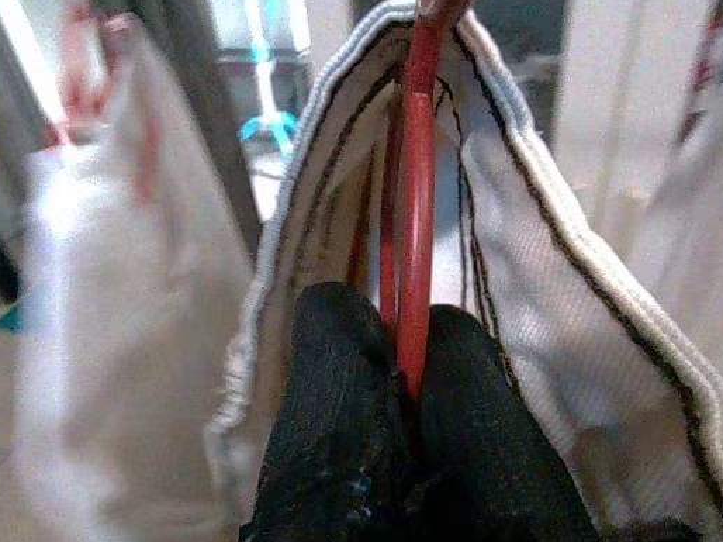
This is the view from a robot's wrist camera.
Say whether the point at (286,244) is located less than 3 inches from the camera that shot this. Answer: Nope
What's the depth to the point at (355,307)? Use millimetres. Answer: 80 millimetres
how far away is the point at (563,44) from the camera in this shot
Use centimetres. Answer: 57 centimetres
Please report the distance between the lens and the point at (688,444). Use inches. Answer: 3 inches
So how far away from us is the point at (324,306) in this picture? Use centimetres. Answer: 8 centimetres
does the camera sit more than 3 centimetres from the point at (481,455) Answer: Yep
